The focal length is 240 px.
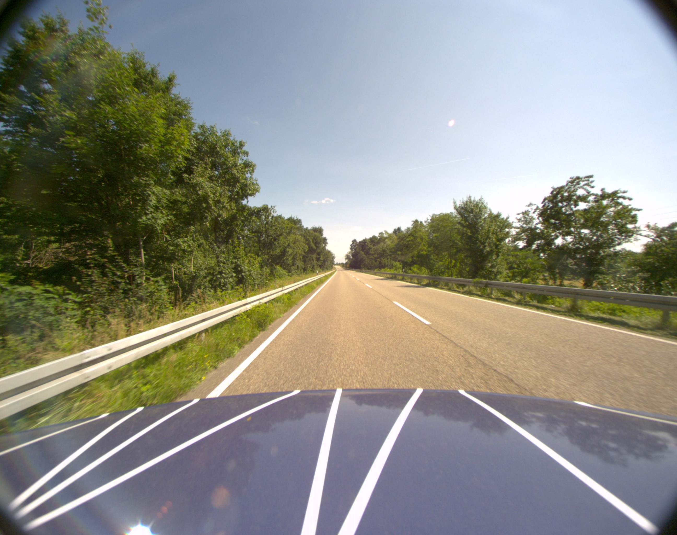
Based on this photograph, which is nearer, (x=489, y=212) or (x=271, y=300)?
(x=271, y=300)

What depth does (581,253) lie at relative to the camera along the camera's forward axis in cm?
1098

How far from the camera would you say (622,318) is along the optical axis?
7.32 metres

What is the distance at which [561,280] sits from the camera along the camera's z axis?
1176 cm

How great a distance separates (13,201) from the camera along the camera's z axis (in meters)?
6.71

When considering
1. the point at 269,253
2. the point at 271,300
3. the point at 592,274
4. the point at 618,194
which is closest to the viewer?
the point at 271,300

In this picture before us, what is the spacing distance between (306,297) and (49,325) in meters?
9.53

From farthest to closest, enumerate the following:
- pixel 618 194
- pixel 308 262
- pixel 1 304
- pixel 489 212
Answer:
pixel 308 262
pixel 489 212
pixel 618 194
pixel 1 304

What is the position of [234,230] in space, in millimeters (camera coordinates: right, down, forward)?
(-5481, -2061, 12404)

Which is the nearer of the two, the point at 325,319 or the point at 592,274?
the point at 325,319

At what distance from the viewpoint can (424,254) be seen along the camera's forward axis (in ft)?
97.4

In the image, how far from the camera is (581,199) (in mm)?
12108

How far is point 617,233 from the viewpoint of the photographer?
1124 cm

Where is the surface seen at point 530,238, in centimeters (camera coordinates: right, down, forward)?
(1055, -175, 1314)

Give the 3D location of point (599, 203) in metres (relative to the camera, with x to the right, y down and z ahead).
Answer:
(11.83, -3.01, 10.82)

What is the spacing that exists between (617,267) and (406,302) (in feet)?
33.4

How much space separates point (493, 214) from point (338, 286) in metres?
13.4

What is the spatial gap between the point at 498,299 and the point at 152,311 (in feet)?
44.8

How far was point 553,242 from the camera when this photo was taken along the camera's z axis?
13647 mm

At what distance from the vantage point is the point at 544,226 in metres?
13.1

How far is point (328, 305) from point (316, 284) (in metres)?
10.5

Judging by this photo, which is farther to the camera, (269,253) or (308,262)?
(308,262)

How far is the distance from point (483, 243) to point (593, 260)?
6.10m
